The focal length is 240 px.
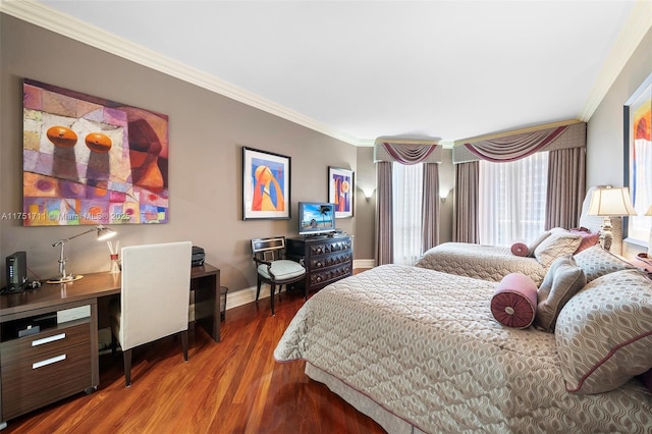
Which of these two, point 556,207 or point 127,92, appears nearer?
point 127,92

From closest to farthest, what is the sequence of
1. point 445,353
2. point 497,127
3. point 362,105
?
1. point 445,353
2. point 362,105
3. point 497,127

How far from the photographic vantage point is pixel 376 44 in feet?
6.86

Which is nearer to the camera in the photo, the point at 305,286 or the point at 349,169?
the point at 305,286

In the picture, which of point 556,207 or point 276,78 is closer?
point 276,78

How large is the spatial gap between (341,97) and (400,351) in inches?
116

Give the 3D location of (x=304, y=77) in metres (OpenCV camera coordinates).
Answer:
(-0.24, -1.55, 2.64)

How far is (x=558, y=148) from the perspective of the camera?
382 centimetres

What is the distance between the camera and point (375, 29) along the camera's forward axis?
6.29 ft

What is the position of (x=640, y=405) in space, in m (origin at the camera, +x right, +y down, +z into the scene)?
(1.06, 0.64, 0.80)

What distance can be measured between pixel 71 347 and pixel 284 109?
3234 millimetres

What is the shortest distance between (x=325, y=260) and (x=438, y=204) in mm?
2980

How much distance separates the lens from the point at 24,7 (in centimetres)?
171

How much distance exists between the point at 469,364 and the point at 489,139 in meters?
4.71

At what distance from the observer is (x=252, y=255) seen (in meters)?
3.20

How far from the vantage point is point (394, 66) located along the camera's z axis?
2418 millimetres

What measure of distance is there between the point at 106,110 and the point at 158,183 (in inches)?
28.1

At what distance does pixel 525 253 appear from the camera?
304 centimetres

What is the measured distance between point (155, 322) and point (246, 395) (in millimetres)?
898

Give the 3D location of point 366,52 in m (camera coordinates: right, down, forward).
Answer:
(0.38, -1.53, 2.20)

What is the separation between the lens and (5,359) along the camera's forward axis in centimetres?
132

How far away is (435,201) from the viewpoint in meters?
5.00

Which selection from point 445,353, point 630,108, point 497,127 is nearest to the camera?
point 445,353
